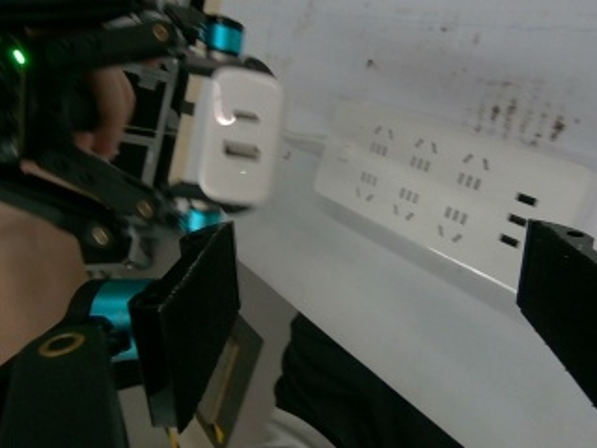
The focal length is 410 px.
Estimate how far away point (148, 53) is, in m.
0.16
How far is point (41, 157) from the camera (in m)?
0.16
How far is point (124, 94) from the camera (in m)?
0.20
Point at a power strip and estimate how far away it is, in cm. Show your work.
Pixel: (454, 187)
Opposite edges: (434, 250), (470, 134)
Apparent size = √((470 − 434)² + (250 − 134)²) = 121 px
Actual size ≈ 8.5 cm
Depth = focal length × actual size / apparent size = 410 × 8.5 / 121 = 28.8 cm
